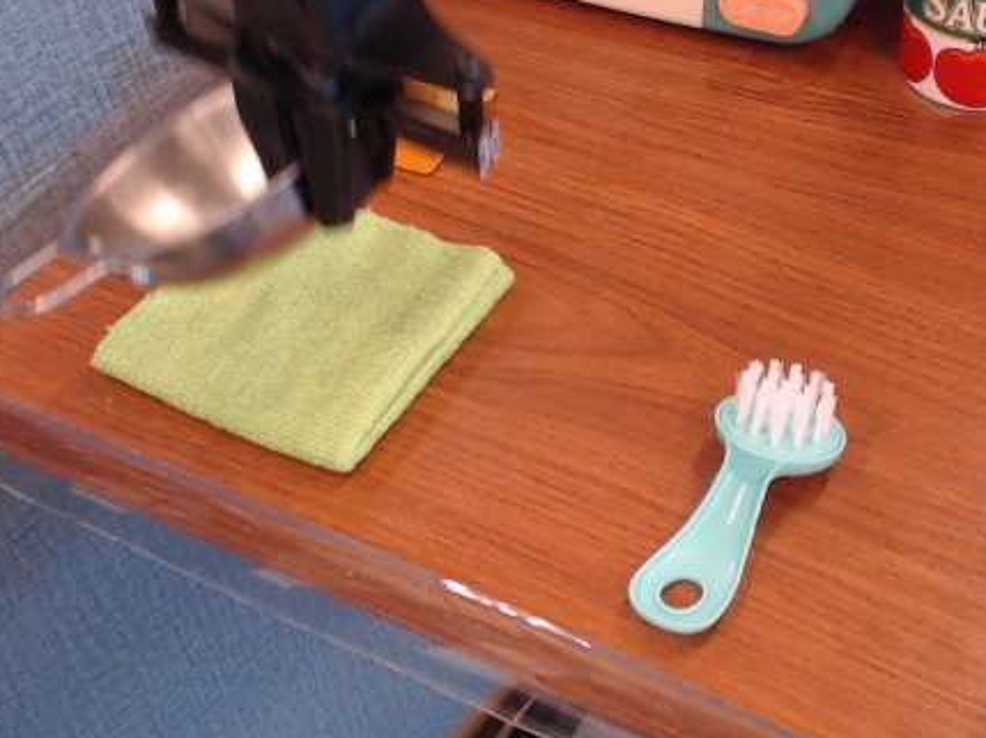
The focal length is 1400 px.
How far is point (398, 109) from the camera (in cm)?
35.5
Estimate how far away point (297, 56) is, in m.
0.342
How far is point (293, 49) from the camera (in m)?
0.341
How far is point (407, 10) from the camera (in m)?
0.352
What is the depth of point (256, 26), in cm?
34.4
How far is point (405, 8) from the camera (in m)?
0.352
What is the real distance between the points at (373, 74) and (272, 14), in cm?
2.8
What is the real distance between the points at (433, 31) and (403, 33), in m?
0.007
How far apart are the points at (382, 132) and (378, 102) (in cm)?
0.9
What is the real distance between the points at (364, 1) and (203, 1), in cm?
4.1
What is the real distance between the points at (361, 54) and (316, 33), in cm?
1.2
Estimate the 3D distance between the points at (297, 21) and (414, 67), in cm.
3.0
